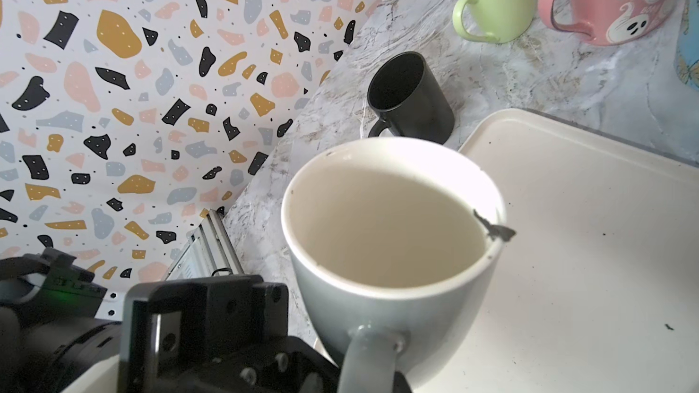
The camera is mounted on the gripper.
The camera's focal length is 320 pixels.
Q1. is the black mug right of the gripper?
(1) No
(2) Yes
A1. (2)

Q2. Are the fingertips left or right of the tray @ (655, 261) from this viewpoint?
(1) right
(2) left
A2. (2)

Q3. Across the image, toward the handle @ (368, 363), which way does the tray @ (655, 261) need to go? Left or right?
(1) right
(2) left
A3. (2)

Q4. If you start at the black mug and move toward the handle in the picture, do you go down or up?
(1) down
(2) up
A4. (1)

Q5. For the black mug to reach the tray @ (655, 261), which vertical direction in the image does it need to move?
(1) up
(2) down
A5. (2)

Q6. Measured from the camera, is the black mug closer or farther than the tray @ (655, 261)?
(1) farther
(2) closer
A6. (1)

